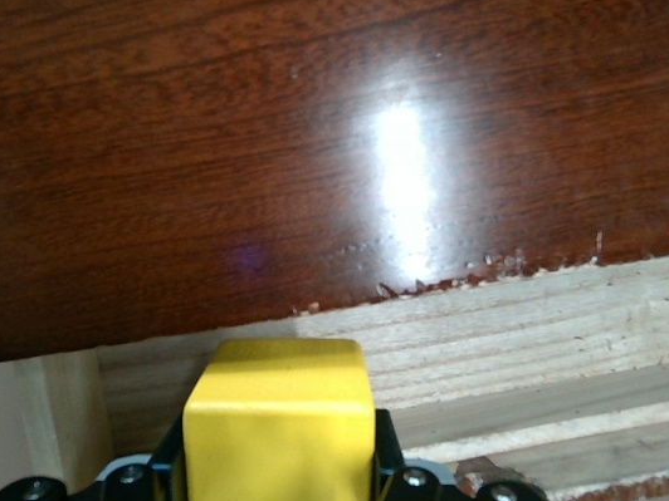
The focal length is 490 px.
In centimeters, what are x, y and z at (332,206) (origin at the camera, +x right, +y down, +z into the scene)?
(-0.1, -1.3, 14.3)

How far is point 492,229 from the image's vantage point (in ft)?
0.489

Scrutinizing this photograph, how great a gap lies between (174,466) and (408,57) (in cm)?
13.2

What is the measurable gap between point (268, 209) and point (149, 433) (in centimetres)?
14.8

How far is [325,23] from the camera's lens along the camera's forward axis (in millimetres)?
140

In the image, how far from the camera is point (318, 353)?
162 millimetres

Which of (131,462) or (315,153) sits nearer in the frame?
(131,462)

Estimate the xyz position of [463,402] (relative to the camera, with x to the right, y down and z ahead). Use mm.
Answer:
(63, 75, 239)

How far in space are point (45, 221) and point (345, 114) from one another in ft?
0.294

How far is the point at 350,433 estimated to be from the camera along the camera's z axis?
0.429 ft

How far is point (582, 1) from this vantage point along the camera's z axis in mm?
150

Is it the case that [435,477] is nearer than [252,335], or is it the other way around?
[435,477]

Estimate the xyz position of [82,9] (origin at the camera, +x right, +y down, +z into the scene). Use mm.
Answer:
(-69, -66, 131)

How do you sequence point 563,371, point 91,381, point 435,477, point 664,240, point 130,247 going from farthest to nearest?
point 563,371, point 91,381, point 664,240, point 130,247, point 435,477

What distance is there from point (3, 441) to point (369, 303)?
18.9 cm

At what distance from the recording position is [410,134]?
0.475ft

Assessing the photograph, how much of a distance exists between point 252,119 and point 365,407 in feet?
0.283

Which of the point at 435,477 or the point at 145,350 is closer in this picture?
the point at 435,477

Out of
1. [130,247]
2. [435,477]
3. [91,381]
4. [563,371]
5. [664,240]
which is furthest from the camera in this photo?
[563,371]

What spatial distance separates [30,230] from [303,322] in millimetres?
125

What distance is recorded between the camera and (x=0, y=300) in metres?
0.132

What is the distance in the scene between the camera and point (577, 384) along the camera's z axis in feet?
0.805

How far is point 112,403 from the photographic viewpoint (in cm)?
22.3
